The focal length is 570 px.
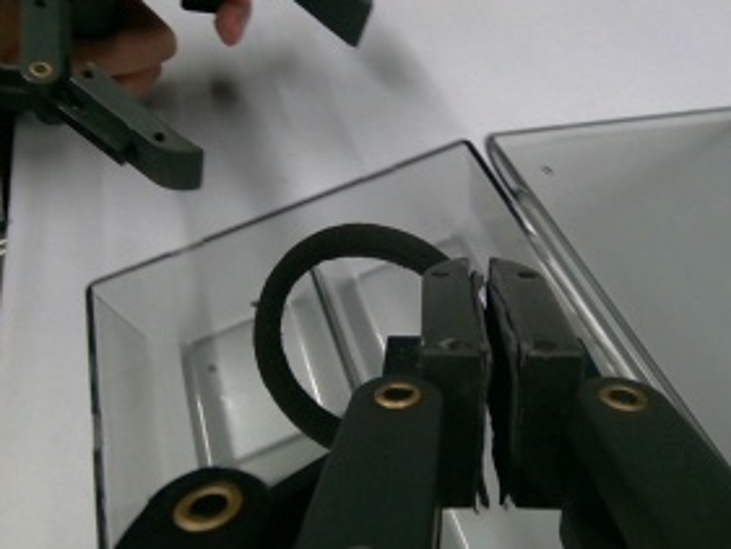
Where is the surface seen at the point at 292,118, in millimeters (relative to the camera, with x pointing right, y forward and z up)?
(-34, 271, 74)

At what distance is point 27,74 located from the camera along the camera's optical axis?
16.9cm

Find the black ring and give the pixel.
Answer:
(284, 342)

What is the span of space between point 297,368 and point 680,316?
0.127 metres

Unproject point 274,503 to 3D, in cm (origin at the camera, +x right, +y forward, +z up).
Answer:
(-0.9, 5.8, -2.3)

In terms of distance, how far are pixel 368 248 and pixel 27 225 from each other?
0.214 meters

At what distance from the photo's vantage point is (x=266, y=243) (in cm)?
17.9

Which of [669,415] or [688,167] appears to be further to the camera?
[688,167]

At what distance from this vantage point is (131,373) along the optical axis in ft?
0.566

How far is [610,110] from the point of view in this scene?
23.2 cm

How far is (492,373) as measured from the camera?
8.1 cm

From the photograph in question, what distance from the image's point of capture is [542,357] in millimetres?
69

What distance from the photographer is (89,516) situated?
18.3 cm

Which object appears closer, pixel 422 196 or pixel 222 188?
pixel 422 196

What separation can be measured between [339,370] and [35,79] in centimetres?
12.4

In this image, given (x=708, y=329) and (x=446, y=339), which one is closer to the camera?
(x=446, y=339)

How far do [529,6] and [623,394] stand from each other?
0.894 ft

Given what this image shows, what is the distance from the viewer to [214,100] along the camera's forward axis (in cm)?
29.2
